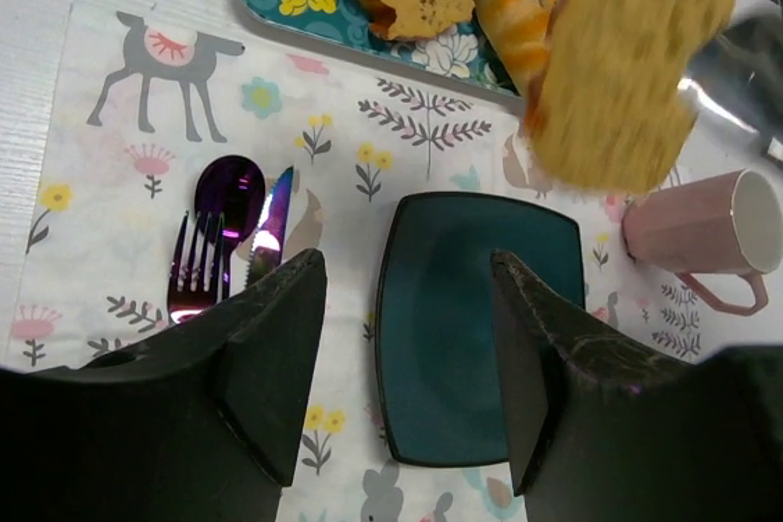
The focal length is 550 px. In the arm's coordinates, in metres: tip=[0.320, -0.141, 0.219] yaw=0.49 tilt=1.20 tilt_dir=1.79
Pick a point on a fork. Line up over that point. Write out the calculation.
Fork: pixel (190, 296)
Spot straight below the gripper: (219, 296)
Error right in the picture ≈ -0.016 m
Error up in the picture ≈ 0.000 m
Picture right, in the arm's axes = (cos(yaw), sin(yaw)) = (cos(0.49), sin(0.49)) = (0.882, 0.471)
Picture up, in the arm's axes = (-sin(yaw), cos(yaw)) = (-0.471, 0.882)
Move = error right × picture right + error up × picture up = -0.016 × (0.882, 0.471) + 0.000 × (-0.471, 0.882) = (-0.014, -0.008) m
Goal = tip + move = (0.320, -0.141) + (-0.014, -0.008) = (0.306, -0.149) m
Distance to move = √((-0.014)² + (-0.008)²) = 0.016 m
Lined up before moving (within 0.02 m)? 0.016 < 0.02, so yes
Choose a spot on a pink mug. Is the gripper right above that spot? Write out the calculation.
Pink mug: pixel (718, 224)
Spot straight below the gripper: (219, 296)
Error right in the picture ≈ 0.337 m
Error up in the picture ≈ 0.063 m
Picture right, in the arm's axes = (cos(yaw), sin(yaw)) = (cos(0.49), sin(0.49)) = (0.882, 0.471)
Picture up, in the arm's axes = (-sin(yaw), cos(yaw)) = (-0.471, 0.882)
Move = error right × picture right + error up × picture up = 0.337 × (0.882, 0.471) + 0.063 × (-0.471, 0.882) = (0.268, 0.214) m
Goal = tip + move = (0.320, -0.141) + (0.268, 0.214) = (0.588, 0.073) m
Distance to move = √(0.268² + 0.214²) = 0.343 m
Lined up (within 0.02 m)? 0.343 ≥ 0.02, so no
